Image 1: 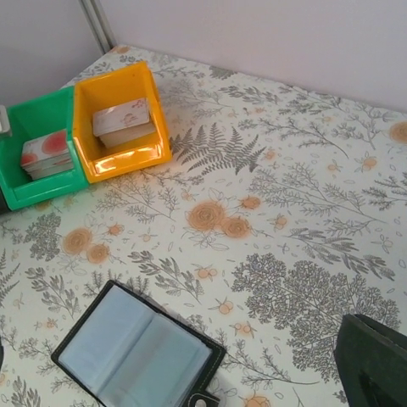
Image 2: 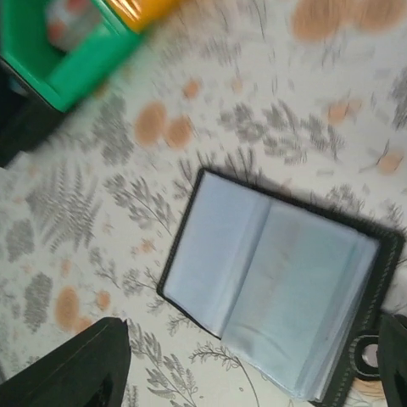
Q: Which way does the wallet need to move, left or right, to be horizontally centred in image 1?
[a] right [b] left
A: a
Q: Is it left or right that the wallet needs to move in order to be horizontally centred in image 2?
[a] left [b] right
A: a
